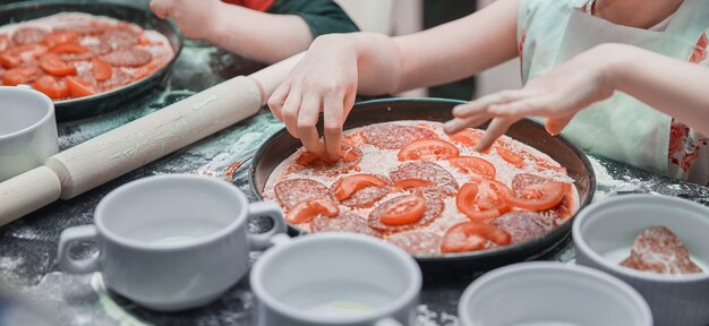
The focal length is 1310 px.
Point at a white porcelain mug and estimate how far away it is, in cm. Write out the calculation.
Location: (171, 240)
Endpoints: (58, 256), (284, 224)
Apparent size = sqrt((284 - 58)**2 + (256 - 224)**2) = 228 px
True size ~ 16.6 cm
Distance = focal length * true size / apparent size = 1310 * 16.6 / 228 = 95.4 cm
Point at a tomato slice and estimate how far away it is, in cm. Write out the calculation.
Location: (472, 237)
Endpoints: (441, 240), (509, 233)
Apparent size = sqrt((509 - 441)**2 + (240 - 233)**2) = 68 px
True size ~ 5.4 cm
Distance = focal length * true size / apparent size = 1310 * 5.4 / 68 = 104.0 cm
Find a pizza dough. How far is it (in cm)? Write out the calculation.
Location: (421, 185)
Endpoints: (267, 180), (578, 196)
Apparent size = sqrt((578 - 267)**2 + (196 - 180)**2) = 311 px
True size ~ 27.1 cm
Distance = focal length * true size / apparent size = 1310 * 27.1 / 311 = 114.2 cm
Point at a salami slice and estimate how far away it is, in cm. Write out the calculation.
Location: (660, 254)
Endpoints: (632, 247), (701, 269)
Apparent size = sqrt((701 - 632)**2 + (269 - 247)**2) = 72 px
True size ~ 5.2 cm
Distance = focal length * true size / apparent size = 1310 * 5.2 / 72 = 94.6 cm
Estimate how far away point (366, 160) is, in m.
1.201
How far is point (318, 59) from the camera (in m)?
1.183
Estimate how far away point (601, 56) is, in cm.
98.7
